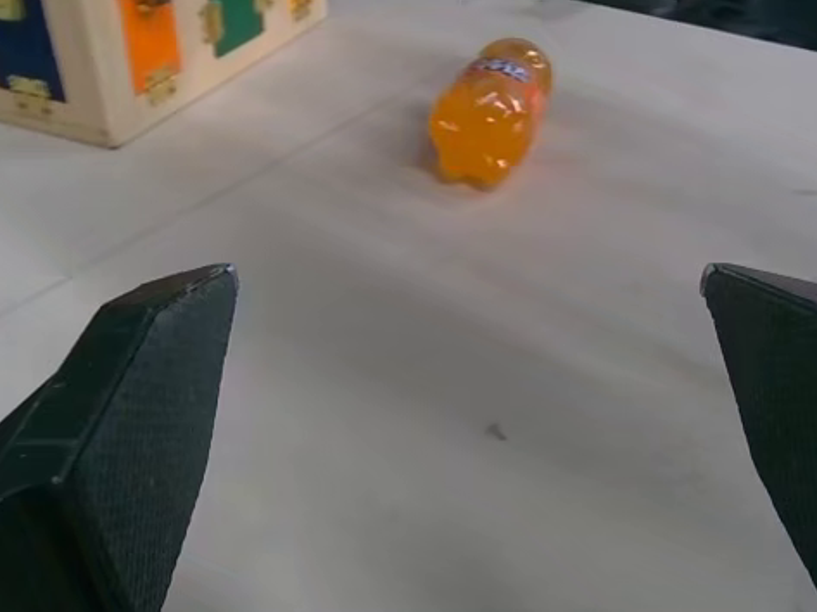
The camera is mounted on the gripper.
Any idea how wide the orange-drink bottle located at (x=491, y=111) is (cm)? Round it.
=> Approx. 5 cm
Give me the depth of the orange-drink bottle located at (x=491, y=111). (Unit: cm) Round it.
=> Approx. 34 cm
